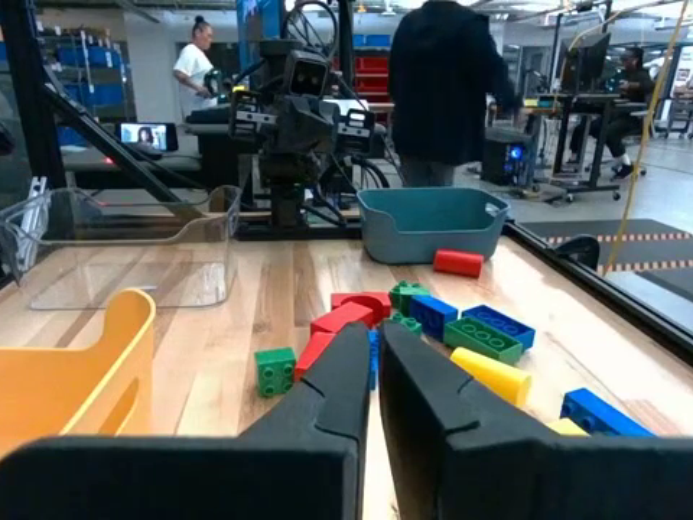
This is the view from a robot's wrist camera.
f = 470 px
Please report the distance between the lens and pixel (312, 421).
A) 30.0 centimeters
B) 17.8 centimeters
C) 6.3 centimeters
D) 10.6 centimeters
C)
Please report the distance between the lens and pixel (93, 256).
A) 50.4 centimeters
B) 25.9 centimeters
A)
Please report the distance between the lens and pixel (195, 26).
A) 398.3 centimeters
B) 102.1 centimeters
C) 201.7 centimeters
A)
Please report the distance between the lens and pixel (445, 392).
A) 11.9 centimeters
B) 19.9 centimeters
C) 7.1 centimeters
C)
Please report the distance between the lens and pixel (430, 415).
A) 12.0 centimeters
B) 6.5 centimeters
B)
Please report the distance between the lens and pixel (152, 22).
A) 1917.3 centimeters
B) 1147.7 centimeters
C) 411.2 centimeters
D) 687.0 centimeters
C)
